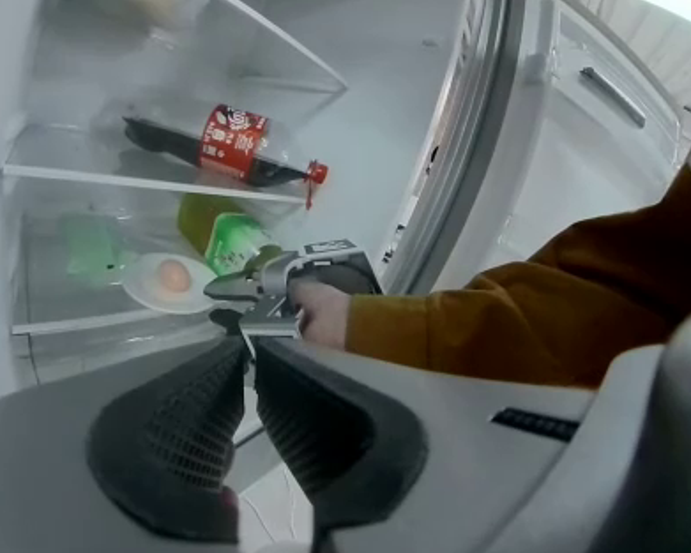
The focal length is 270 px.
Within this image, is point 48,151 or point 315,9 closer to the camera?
point 48,151

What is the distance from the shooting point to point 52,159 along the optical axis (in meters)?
0.230

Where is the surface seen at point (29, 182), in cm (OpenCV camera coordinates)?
(-49.7, -12.1, 21.3)

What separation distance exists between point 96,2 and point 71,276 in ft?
1.349

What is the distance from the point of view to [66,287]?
8.72 inches

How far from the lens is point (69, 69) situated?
6.88 inches

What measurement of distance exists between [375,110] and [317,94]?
4.49 inches

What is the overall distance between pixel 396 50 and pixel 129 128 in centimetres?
42.8

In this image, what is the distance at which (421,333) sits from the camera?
220 mm

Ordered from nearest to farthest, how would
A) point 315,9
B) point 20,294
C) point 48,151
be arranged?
point 20,294
point 48,151
point 315,9

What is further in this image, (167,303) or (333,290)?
(167,303)

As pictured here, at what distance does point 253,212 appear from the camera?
48.7cm

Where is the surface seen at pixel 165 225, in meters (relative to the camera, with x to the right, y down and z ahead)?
(-0.363, -0.092, 0.452)

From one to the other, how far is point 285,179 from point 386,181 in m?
0.146

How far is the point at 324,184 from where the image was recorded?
416 millimetres

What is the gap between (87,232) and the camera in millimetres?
282

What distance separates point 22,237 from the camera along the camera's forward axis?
0.207 metres

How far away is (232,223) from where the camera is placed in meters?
0.394

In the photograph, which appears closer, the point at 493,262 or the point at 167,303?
the point at 167,303

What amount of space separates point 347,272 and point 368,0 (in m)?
0.439

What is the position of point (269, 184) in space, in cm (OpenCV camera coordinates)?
(-10.6, -13.2, 35.8)

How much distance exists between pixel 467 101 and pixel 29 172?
47.8cm

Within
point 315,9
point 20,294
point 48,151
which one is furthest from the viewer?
point 315,9
